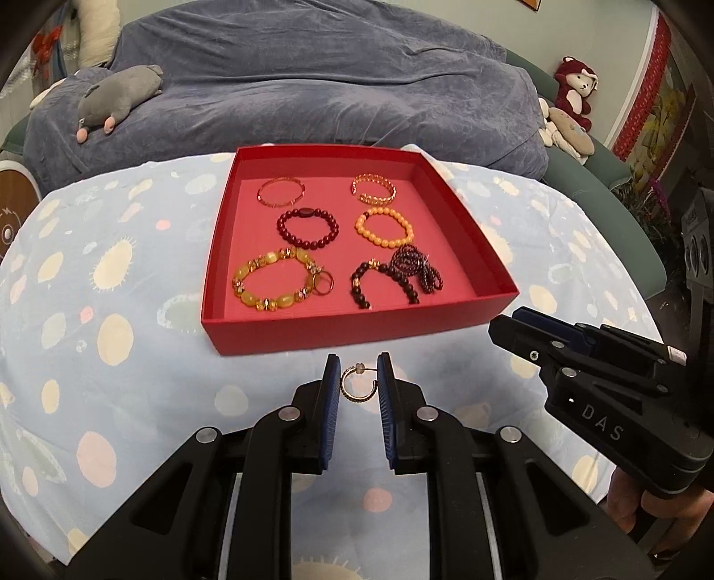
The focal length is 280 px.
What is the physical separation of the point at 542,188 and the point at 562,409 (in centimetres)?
64.2

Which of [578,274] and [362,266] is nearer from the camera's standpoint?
[362,266]

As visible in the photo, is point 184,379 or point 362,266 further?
point 362,266

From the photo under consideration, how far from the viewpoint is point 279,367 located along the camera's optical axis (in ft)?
0.608

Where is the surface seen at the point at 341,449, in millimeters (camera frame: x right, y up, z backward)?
(-10, -105, -159)

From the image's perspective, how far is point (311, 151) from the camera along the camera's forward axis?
12.06 inches

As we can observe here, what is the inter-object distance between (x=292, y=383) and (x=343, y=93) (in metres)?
0.945

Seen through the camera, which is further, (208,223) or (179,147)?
(179,147)

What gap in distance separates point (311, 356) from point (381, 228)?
0.165m

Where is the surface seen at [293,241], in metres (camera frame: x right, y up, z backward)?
(-0.061, 0.046, -0.256)

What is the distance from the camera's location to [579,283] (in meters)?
0.317

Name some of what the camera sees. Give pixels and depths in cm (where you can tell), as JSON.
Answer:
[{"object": "spotted cloth", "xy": [112, 339]}, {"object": "red tray", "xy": [353, 333], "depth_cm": 19.0}]

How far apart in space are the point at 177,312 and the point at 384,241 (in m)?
0.207

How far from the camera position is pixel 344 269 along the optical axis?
0.825 ft

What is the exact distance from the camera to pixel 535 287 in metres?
0.293

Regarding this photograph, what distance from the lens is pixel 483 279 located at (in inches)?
9.83

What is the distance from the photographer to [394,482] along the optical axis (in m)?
0.149

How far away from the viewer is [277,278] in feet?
0.758
